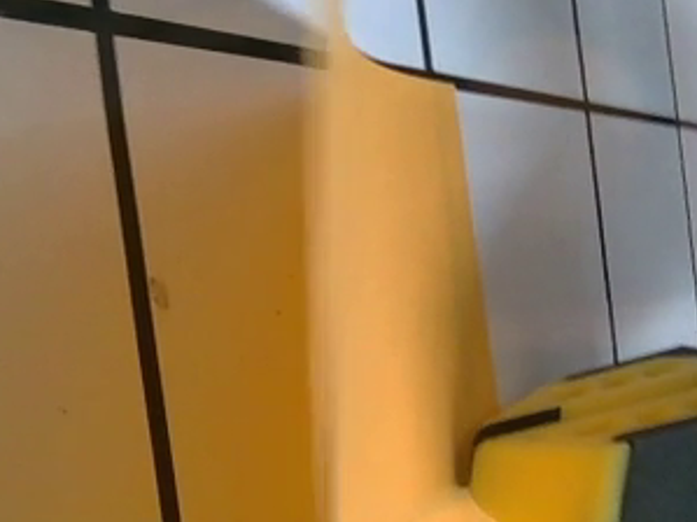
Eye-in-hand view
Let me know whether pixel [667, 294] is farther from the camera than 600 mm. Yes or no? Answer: no
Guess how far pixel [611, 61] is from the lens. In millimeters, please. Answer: 333 mm
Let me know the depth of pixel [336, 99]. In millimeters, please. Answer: 196 mm
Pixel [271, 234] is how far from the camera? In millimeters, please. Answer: 176 mm
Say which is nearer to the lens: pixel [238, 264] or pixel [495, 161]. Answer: pixel [238, 264]
